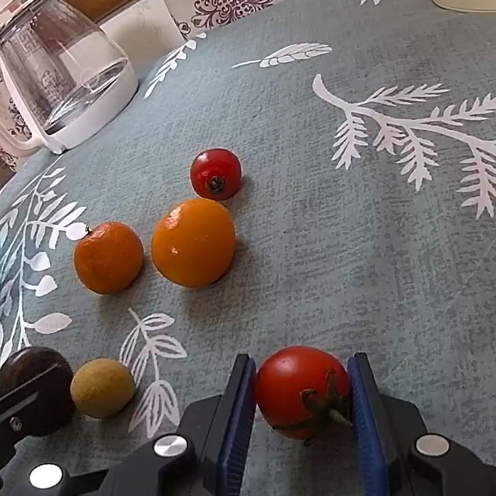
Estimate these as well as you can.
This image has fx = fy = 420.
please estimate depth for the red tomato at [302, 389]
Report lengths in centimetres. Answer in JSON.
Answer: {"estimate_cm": 10.8}
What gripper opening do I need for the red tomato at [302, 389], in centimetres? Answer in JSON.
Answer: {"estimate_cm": 2.6}
